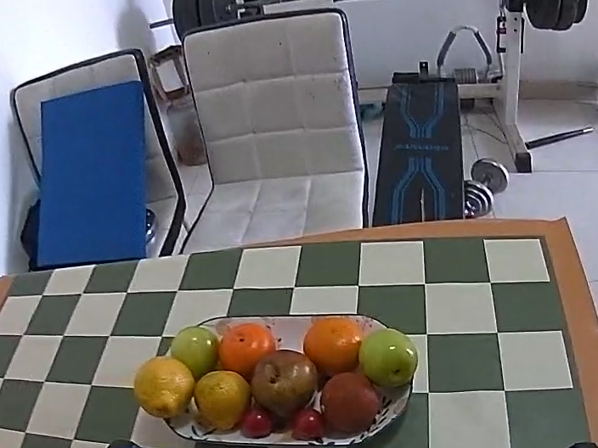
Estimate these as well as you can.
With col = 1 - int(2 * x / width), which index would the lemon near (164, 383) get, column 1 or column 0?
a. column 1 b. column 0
a. column 1
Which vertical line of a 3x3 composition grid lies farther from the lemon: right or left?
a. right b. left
a. right
